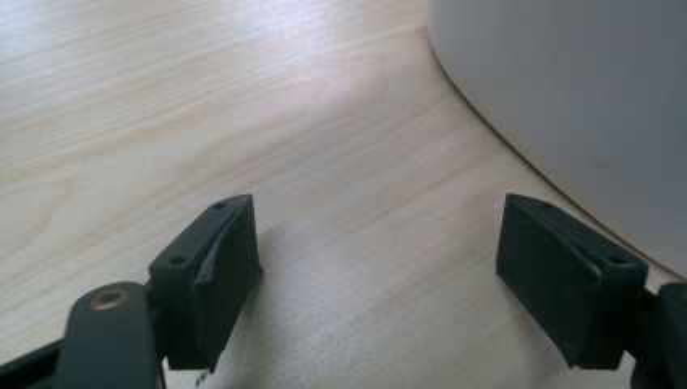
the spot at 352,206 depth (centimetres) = 12.4
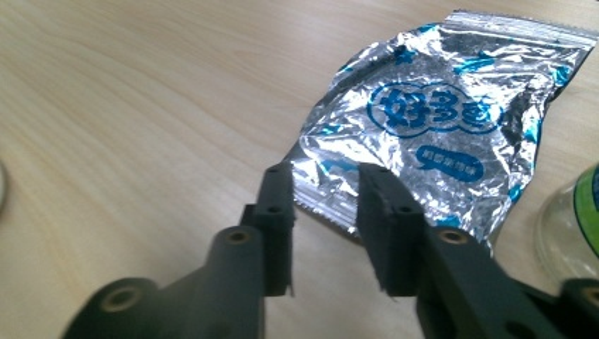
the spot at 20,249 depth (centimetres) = 14.7
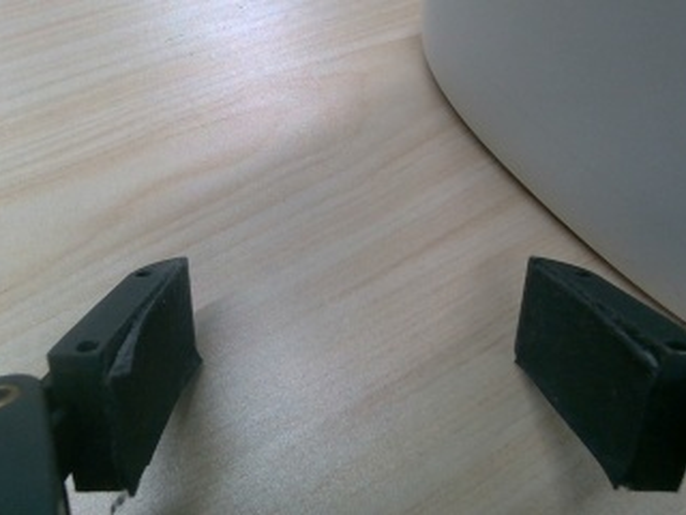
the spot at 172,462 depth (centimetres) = 9.9
